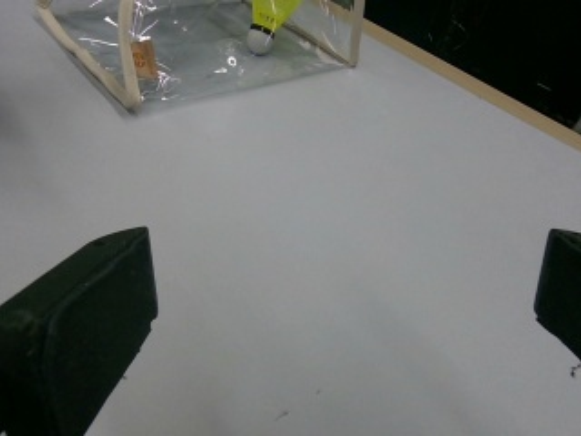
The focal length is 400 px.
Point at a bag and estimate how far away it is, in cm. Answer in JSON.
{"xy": [169, 49], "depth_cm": 38.5}
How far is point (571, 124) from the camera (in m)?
1.742
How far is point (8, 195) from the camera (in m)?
0.228
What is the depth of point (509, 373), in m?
0.202
